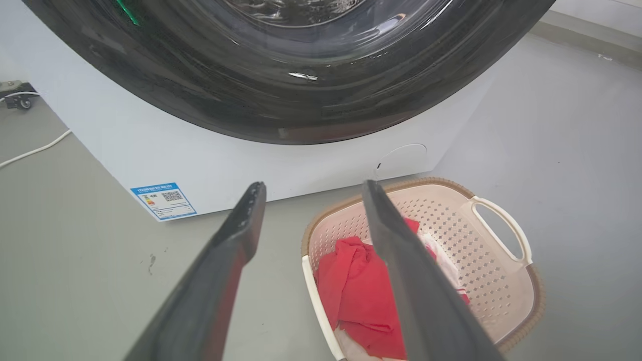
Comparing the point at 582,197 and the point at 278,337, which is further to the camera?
the point at 582,197

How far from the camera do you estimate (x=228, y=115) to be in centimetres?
29.7

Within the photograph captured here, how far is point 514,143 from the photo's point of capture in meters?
0.662

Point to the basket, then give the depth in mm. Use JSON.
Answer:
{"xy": [496, 281], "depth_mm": 387}

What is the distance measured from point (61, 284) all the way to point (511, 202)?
0.953 metres

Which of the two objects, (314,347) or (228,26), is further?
(314,347)

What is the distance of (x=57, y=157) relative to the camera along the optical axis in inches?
26.16

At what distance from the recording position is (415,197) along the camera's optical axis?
0.448 metres

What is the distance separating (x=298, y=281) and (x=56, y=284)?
18.89 inches

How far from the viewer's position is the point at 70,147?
68.6cm

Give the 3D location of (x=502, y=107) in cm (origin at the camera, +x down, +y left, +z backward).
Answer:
(-20.2, -57.0, -76.0)

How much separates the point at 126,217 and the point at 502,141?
96.3 cm

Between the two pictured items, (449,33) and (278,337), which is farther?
(278,337)

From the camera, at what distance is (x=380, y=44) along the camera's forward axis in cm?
29.5

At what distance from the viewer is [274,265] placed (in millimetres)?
471

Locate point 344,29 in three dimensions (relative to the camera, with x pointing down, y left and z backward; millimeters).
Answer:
(-177, -30, -305)

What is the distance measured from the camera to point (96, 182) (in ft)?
2.007

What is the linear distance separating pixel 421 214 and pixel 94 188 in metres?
0.773
